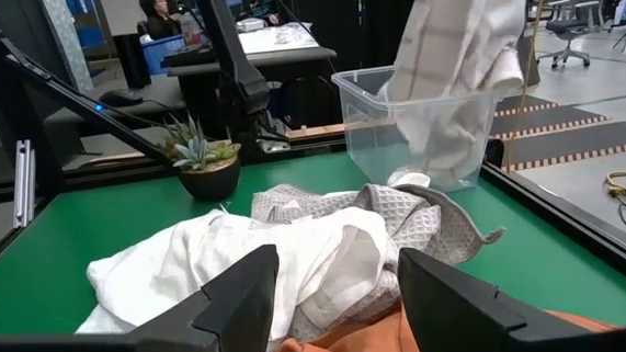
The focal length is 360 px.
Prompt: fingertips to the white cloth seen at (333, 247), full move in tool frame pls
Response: right 0.9 centimetres; down 6.2 centimetres; forward 12.2 centimetres

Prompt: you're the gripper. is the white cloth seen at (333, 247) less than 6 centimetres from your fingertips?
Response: no

